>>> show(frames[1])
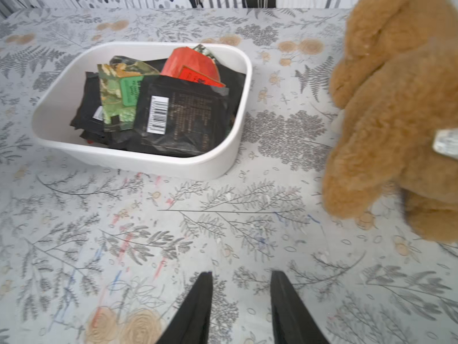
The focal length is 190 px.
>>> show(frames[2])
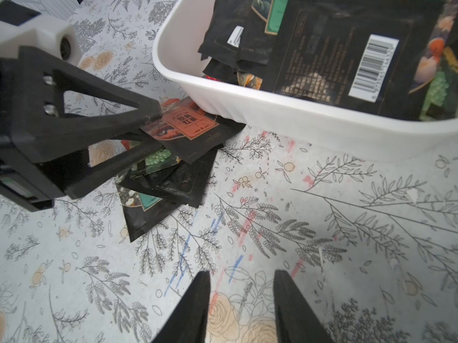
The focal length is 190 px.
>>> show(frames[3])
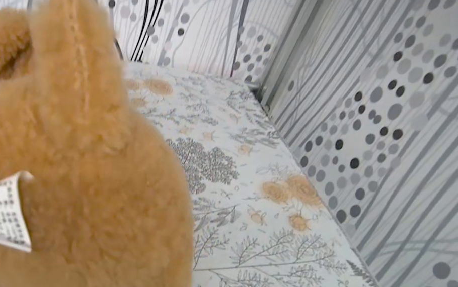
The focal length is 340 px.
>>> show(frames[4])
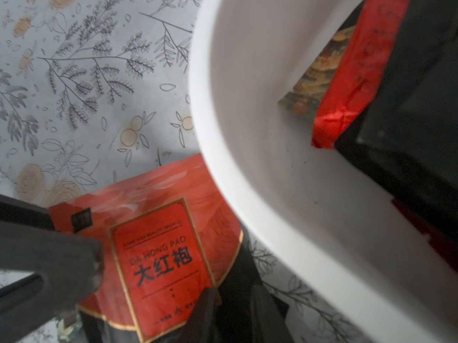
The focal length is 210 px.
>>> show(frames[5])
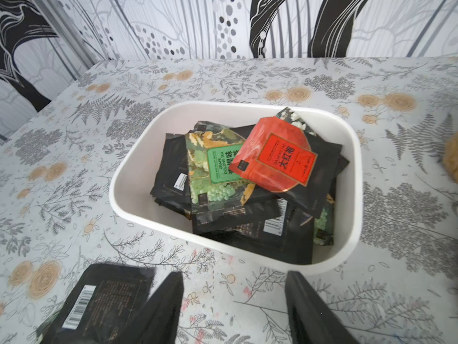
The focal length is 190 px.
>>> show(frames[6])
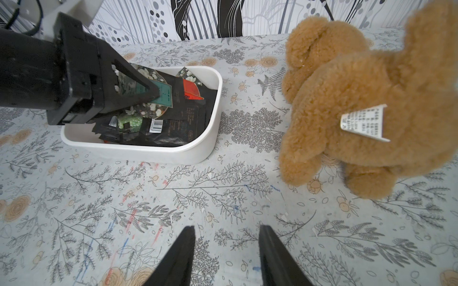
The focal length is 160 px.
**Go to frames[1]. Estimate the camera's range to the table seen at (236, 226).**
20.9 centimetres.

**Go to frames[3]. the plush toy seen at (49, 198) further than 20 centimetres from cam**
No.

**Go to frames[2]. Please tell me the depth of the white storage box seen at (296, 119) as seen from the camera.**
12.3 centimetres.

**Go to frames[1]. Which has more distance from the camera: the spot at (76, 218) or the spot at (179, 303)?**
The spot at (76, 218).

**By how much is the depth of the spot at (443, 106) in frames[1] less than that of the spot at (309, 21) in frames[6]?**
11.6 centimetres.

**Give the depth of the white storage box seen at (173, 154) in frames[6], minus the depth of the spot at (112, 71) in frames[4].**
5.5 centimetres.

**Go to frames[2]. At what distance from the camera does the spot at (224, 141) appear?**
18.4 centimetres.

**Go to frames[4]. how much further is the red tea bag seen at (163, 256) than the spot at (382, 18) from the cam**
2.1 centimetres.

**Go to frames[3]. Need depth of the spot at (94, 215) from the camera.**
11.2 centimetres.

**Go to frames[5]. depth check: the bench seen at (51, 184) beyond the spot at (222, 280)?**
Yes.

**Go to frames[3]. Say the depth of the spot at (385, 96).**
45.3 centimetres.

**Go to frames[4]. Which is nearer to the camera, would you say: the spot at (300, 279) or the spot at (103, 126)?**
The spot at (300, 279).

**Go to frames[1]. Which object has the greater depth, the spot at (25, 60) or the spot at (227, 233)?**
The spot at (25, 60).

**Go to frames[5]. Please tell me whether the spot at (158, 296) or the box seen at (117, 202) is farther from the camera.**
The box seen at (117, 202).

